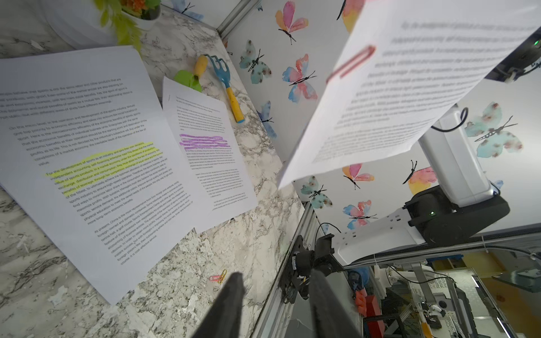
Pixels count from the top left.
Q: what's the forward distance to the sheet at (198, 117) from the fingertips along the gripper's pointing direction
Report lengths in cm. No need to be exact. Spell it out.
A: forty centimetres
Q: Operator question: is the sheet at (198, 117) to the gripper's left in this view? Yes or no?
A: yes
